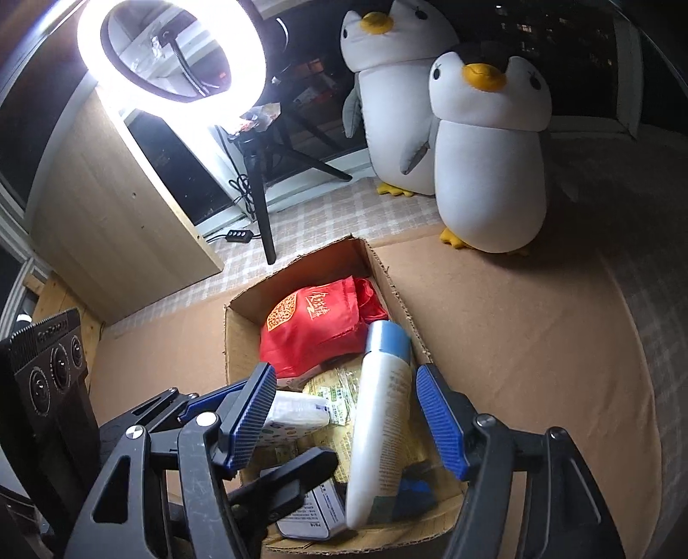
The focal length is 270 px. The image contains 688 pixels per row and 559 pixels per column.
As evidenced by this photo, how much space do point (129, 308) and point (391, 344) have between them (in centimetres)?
67.1

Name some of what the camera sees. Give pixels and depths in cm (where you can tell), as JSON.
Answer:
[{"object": "small white pack", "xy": [297, 413], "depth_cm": 17.2}, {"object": "box", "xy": [234, 344], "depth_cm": 26.1}, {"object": "ring light", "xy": [171, 47]}, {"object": "tripod", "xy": [262, 201], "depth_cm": 34.0}, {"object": "brown mat", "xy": [516, 344], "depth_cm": 20.6}, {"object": "wooden panel", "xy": [115, 214]}]

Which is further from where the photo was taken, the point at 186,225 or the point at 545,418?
the point at 186,225

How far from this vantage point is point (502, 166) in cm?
16.2

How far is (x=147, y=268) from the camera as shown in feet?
1.376

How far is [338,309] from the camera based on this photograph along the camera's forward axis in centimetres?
21.5

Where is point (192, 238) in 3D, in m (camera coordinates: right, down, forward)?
(-0.248, -0.098, 0.375)

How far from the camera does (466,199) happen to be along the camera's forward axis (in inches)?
8.05

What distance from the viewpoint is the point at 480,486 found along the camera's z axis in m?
0.048

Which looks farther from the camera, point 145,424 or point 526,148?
point 526,148

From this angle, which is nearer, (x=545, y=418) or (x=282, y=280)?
(x=545, y=418)

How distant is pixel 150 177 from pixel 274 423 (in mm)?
384

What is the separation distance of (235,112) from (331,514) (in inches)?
15.28

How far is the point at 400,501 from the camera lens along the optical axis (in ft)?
0.490

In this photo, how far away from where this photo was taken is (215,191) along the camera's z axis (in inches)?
18.13

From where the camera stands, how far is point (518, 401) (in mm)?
182

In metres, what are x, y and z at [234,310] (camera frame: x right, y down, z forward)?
(-0.126, 0.014, 0.284)

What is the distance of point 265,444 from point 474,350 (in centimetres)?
20.1
